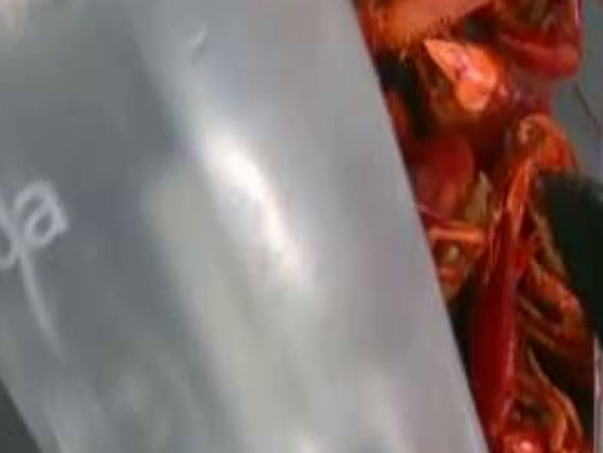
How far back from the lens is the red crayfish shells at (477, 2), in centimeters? I'd estimate 19.5 centimetres.
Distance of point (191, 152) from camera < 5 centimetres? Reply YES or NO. NO
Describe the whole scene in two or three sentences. A large, smooth silvery-grey surface with pale lettering fills most of the view, tilted and slightly blurred. To its right is a messy pile of glossy red and orange pieces that look like crayfish shells. A dark object pokes in at the right edge.
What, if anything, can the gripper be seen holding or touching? It isn't clear from this view whether the gripper is holding or touching anything.
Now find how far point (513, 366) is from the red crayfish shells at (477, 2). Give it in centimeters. Roughly 6.7 centimetres in a straight line.
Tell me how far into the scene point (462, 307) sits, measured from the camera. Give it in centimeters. Point (462, 307) sits about 18.5 centimetres away.
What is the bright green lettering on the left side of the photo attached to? The lettering is pale white rather than bright green, and it is on the smooth silvery-grey surface.
